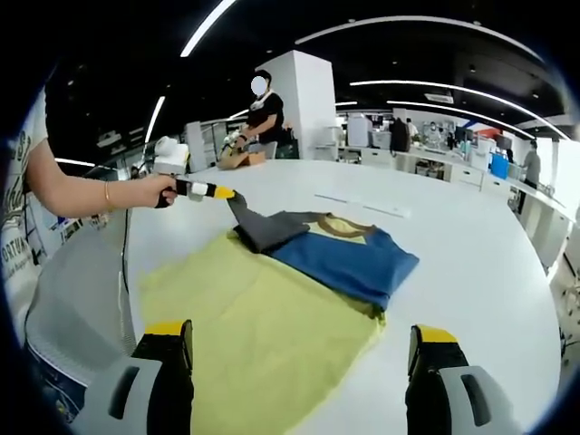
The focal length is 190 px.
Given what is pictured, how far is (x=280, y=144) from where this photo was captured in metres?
1.577

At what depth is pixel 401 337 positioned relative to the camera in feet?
0.562

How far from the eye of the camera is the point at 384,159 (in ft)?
6.633

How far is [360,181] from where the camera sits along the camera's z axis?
720 mm

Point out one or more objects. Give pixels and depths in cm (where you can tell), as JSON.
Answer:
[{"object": "pale yellow template", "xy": [263, 326], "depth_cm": 20.7}, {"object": "folded garment", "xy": [344, 253], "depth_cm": 31.2}, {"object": "white table", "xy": [471, 245]}]

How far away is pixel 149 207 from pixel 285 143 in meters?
1.545

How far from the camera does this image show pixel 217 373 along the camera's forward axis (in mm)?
150

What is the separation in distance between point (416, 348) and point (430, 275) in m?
0.228

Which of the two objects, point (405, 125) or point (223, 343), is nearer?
point (223, 343)

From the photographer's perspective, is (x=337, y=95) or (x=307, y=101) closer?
(x=307, y=101)

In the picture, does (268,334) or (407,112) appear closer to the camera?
(268,334)

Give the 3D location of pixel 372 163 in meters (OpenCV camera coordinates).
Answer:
(0.914, -0.896, 2.145)

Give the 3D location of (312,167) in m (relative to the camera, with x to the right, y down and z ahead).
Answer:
(0.078, -0.389, 1.042)

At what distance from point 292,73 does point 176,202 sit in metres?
2.662

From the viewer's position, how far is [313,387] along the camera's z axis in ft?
0.453

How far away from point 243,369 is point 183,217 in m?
0.554

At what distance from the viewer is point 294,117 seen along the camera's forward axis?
96.96 inches

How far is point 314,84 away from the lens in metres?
2.346
